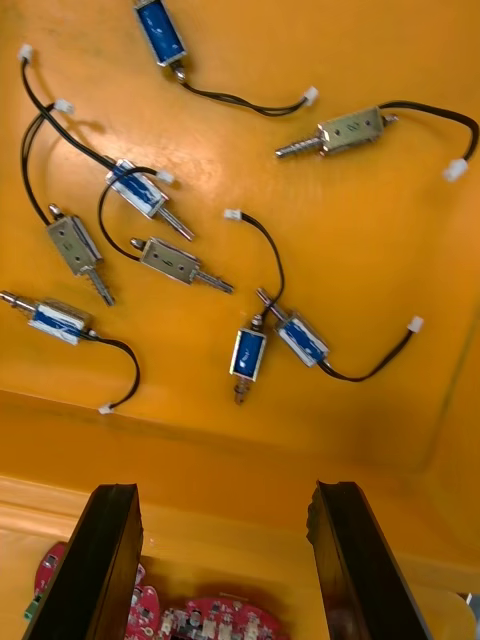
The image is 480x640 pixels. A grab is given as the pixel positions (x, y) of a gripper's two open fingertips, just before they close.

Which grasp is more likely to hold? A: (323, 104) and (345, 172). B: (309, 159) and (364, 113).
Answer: A

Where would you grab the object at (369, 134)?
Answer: [[316, 104], [334, 177]]

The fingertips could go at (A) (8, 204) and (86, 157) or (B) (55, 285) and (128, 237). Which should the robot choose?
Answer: B

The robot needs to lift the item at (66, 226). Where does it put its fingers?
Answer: [[63, 278], [119, 248]]

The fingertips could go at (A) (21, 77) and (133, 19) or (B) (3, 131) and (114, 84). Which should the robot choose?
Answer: B

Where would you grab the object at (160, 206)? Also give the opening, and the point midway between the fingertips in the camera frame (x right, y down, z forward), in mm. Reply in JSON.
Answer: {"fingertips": [[83, 182], [119, 135]], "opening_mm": 31, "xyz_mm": [-68, -80, 207]}

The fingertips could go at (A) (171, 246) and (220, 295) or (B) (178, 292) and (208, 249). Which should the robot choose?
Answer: B

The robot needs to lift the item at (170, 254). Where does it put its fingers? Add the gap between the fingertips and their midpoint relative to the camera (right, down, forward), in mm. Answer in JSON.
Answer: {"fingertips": [[177, 296], [205, 238]], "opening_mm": 36, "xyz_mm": [-22, -24, 219]}

